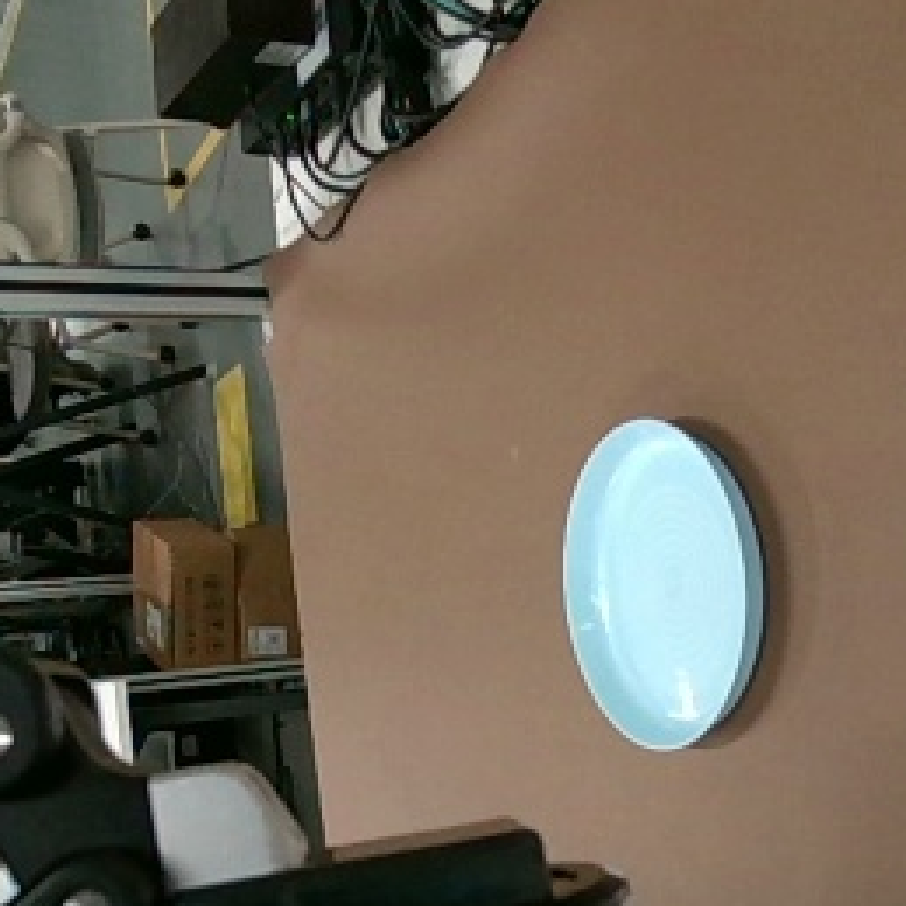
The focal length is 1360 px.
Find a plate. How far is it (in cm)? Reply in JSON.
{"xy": [659, 540], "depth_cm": 77.3}
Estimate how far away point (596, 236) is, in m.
0.817
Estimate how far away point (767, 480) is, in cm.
70.0
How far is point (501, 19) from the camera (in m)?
0.872
